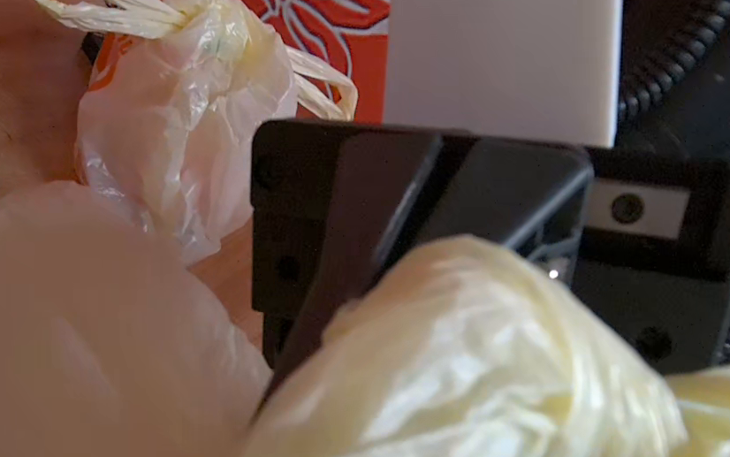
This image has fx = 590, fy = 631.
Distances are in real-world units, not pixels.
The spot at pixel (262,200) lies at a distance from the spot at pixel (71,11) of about 0.283 m.
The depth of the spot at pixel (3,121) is 0.457 m.
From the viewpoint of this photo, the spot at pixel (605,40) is 0.144 m away.
